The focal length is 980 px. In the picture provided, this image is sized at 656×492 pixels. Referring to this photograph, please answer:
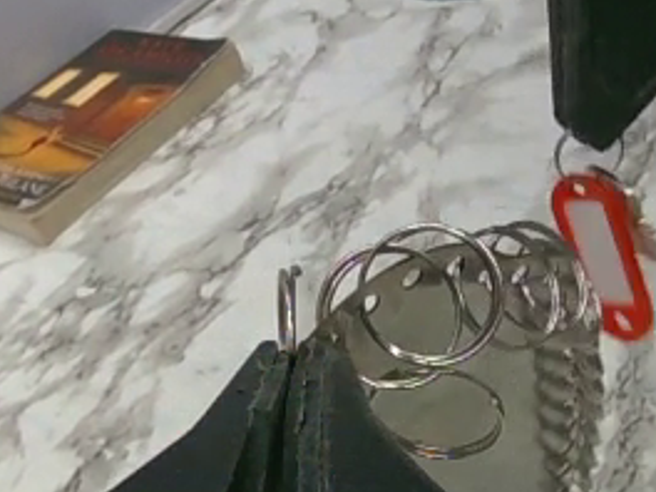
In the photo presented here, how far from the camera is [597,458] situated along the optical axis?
412mm

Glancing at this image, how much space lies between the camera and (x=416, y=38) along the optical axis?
0.690 m

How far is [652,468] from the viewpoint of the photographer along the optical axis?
40.6 centimetres

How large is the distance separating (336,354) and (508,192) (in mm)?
424

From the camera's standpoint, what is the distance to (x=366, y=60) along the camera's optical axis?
26.79 inches

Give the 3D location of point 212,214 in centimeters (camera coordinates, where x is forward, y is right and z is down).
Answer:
(58.1, -6.9, -1.9)

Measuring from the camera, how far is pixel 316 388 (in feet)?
0.398

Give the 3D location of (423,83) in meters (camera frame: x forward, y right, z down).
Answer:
(0.647, 0.064, -0.108)

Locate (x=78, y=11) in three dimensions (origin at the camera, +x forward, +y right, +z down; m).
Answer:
(0.727, -0.186, -0.175)

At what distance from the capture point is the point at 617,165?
553 millimetres

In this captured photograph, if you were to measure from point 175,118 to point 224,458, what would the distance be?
1.862 ft

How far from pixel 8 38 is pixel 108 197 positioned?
0.160 m

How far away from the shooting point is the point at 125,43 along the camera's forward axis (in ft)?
2.372

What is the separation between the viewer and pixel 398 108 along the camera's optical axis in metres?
0.630

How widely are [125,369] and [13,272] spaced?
11.8 centimetres

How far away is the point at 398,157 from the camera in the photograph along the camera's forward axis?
591mm

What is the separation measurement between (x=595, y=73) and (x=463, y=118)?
0.384m

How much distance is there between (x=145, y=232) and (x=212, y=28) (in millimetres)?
236
